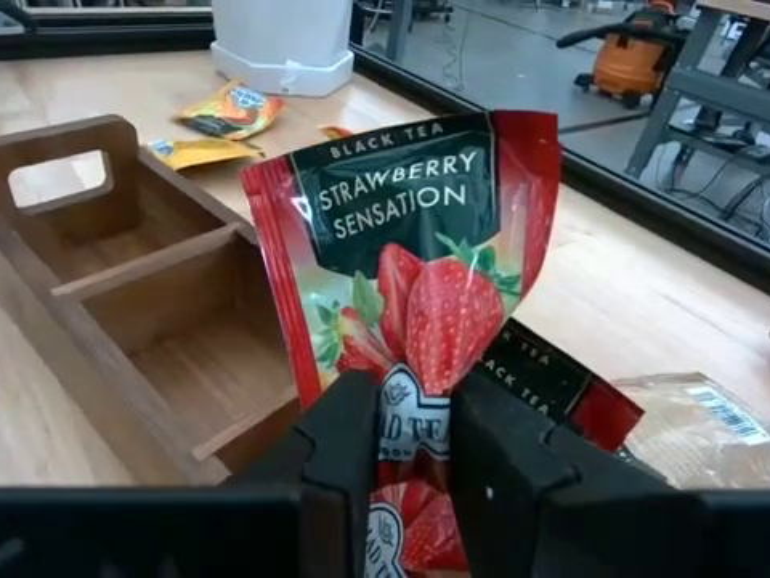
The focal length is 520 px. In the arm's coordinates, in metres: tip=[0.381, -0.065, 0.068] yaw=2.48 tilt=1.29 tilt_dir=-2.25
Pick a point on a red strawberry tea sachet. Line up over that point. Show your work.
Red strawberry tea sachet: pixel (411, 305)
Where the gripper would land: (406, 379)
Error right in the image ≈ -0.002 m
Error up in the image ≈ 0.000 m
Image right, in the arm's axes = (cos(yaw), sin(yaw)) = (cos(2.48), sin(2.48)) = (-0.789, 0.614)
Image up, in the arm's axes = (-sin(yaw), cos(yaw)) = (-0.614, -0.789)
Move = error right * image right + error up * image up = -0.002 * (-0.789, 0.614) + 0.000 * (-0.614, -0.789) = (0.002, -0.001) m
New position = tip + move = (0.381, -0.065) + (0.002, -0.001) = (0.383, -0.066) m
Distance to move = sqrt(0.002^2 + (-0.001)^2) = 0.002 m
Lined up before moving (within 0.02 m)? 0.002 < 0.02, so yes
